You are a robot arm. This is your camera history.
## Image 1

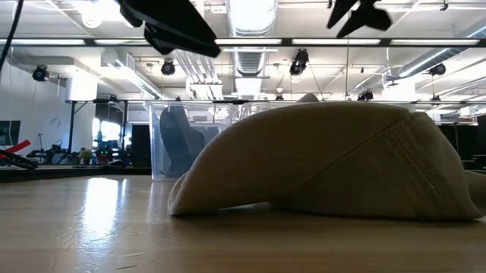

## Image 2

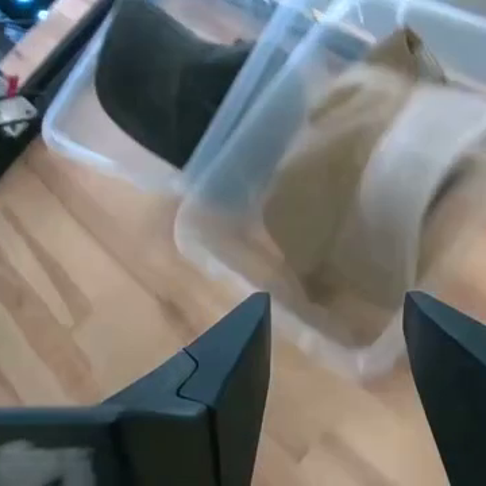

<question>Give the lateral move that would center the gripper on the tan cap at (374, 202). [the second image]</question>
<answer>Right 33 millimetres.</answer>
